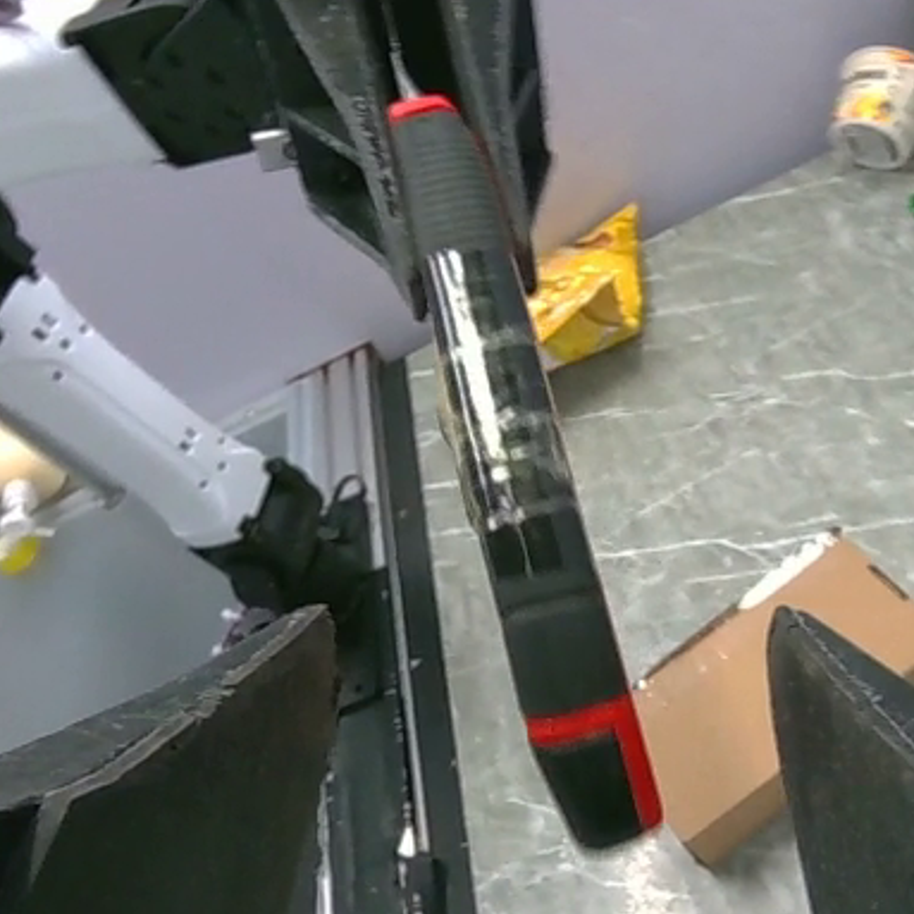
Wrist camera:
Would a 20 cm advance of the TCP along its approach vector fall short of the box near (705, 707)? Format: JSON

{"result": false}

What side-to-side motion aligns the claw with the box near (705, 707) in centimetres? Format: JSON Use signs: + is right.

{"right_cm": 7.2}

